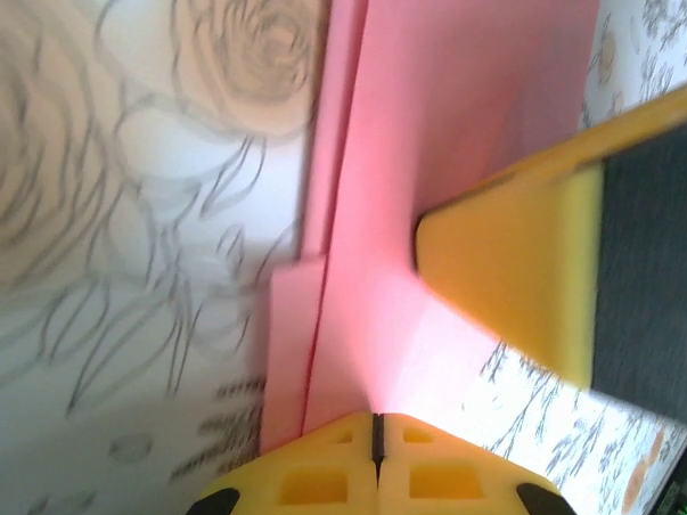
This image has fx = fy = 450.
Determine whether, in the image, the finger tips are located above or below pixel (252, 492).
above
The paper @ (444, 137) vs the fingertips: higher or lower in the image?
higher
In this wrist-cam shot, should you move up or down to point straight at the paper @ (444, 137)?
up
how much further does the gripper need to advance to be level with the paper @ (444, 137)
1.1 in
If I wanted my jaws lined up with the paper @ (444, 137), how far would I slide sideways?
0.6 in right
